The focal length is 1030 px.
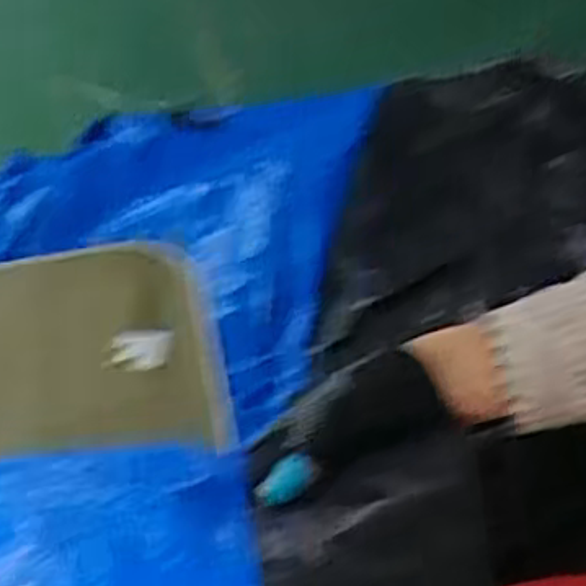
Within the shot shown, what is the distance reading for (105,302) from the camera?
2.280ft

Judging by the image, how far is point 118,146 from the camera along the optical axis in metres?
1.539

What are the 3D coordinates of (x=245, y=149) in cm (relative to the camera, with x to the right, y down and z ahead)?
(-7.1, -20.5, 152.4)

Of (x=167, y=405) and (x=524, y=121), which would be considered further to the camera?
(x=524, y=121)

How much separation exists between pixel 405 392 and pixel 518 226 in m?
0.736

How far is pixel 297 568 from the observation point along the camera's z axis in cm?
44.7

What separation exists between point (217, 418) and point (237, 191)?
0.840 meters

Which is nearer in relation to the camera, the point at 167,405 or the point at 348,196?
the point at 167,405

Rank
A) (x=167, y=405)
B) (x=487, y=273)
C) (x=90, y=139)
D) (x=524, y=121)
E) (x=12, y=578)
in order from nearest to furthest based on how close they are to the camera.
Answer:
(x=12, y=578) < (x=167, y=405) < (x=487, y=273) < (x=524, y=121) < (x=90, y=139)

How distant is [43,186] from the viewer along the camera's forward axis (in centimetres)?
148.8

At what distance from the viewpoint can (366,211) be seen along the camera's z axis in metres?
1.361

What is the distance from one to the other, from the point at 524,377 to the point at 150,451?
19.7 centimetres

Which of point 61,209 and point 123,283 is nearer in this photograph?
point 123,283

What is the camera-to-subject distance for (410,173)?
55.38 inches

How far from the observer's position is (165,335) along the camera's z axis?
2.192ft

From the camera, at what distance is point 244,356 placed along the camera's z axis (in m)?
1.179

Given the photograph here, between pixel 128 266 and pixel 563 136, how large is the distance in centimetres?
78.3

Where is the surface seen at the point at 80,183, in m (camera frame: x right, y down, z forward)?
(-0.308, -0.157, 1.497)

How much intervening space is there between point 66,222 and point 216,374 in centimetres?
87.1

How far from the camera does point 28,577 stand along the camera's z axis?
445 mm

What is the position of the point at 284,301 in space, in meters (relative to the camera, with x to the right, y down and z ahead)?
(-0.011, 0.011, 1.254)

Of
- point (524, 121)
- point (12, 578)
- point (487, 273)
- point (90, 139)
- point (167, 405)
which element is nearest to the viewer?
point (12, 578)

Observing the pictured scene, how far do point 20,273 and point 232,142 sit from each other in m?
0.865
